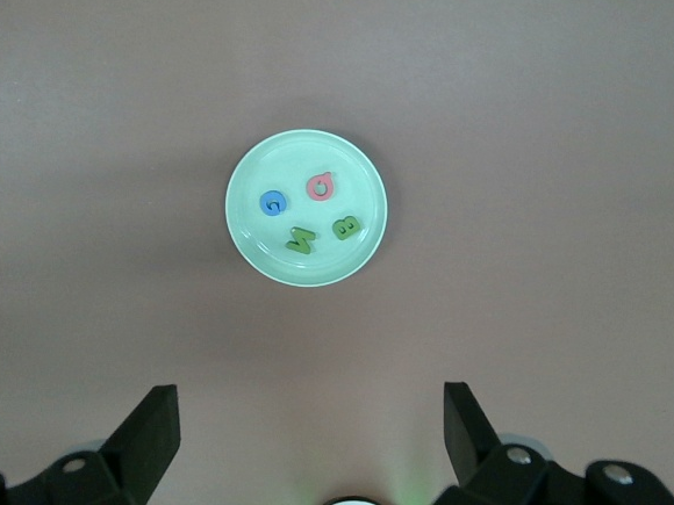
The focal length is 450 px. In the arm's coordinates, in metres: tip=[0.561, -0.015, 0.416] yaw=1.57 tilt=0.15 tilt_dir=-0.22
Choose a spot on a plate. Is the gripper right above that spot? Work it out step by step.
Plate: at (306, 202)
Going straight down, the gripper lands at: (338, 190)
Offset right in the picture ≈ -0.042 m
Offset up in the picture ≈ -0.015 m
Picture right, in the arm's axes = (cos(yaw), sin(yaw)) = (cos(1.57), sin(1.57)) = (0.001, 1.000)
Picture up, in the arm's axes = (-sin(yaw), cos(yaw)) = (-1.000, 0.001)
Move = offset right · picture right + offset up · picture up = -0.042 · (0.001, 1.000) + (-0.015) · (-1.000, 0.001) = (0.015, -0.042) m
Target = tip + move = (0.561, -0.015) + (0.015, -0.042) = (0.576, -0.057) m
Distance to move = √(0.015² + (-0.042)²) = 0.045 m
Lined up (within 0.02 m)? 0.045 ≥ 0.02, so no
